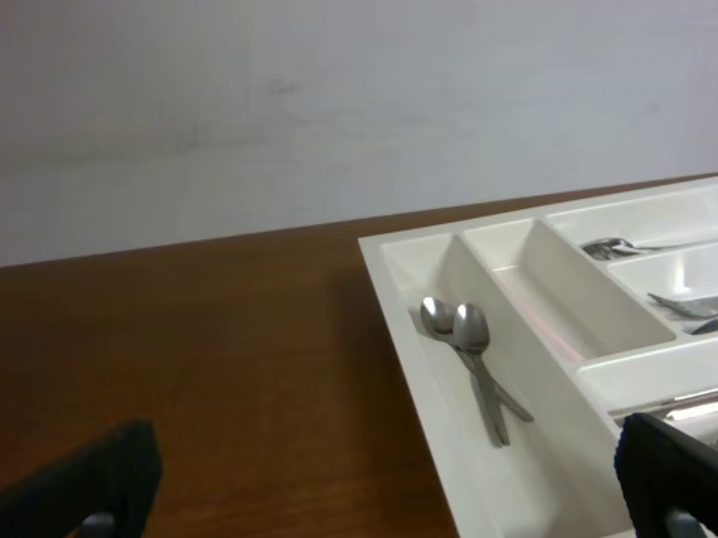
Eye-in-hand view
| tool tip to the fork at pixel 700,308 along axis | 268 millimeters |
| gripper advance to level with the metal spoon at pixel 439,313 | 273 millimeters |
| side offset the fork at pixel 700,308 | Right 251 millimeters |
| sideways offset of the metal spoon at pixel 439,313 from fingertips | Right 39 millimeters |
